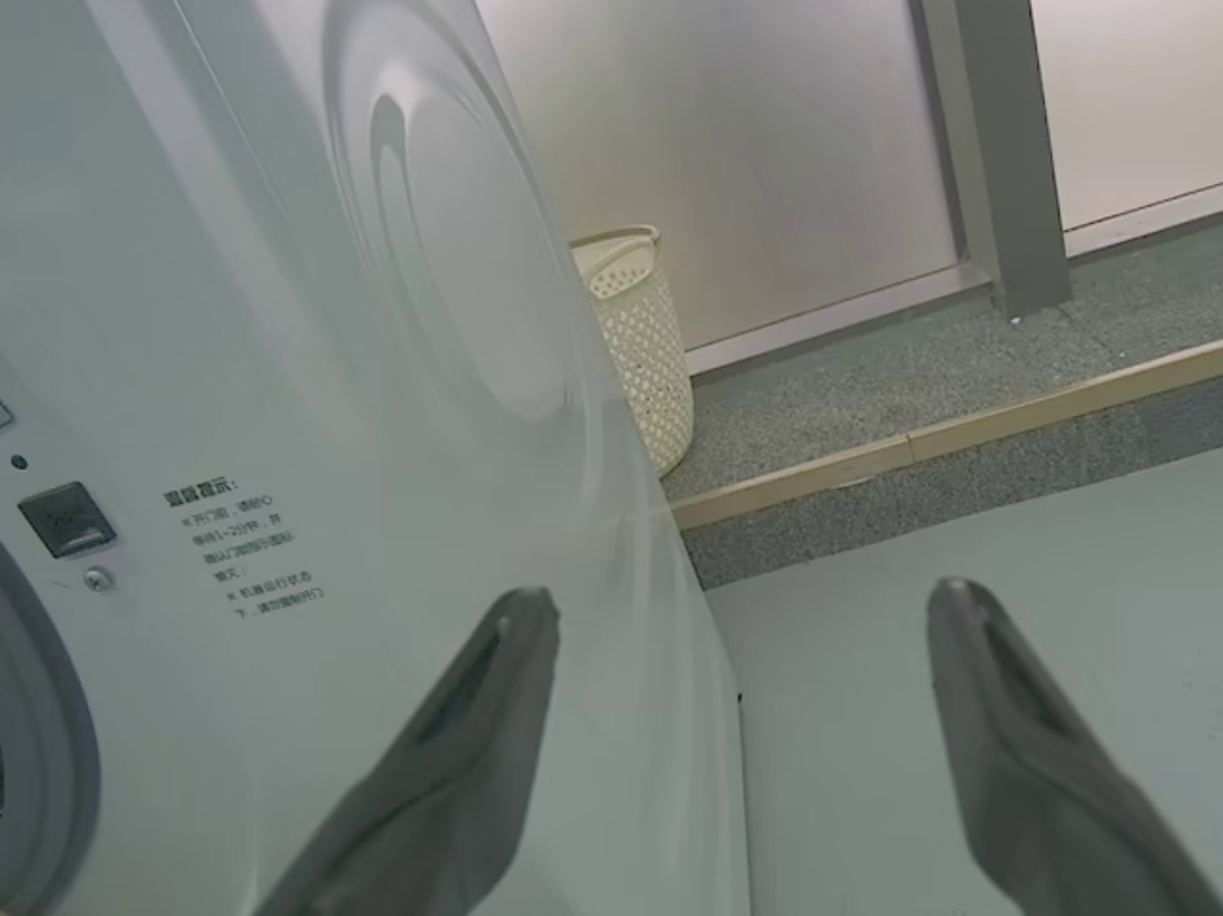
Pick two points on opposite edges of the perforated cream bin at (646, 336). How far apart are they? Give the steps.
Physical size ≈ 26.5 cm
Opposite edges: (611, 231), (685, 451)
Size in pixels = √((685 - 611)² + (451 - 231)²) = 232 px
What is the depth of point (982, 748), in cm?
9.4
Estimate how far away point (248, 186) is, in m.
0.272
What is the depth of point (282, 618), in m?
0.304
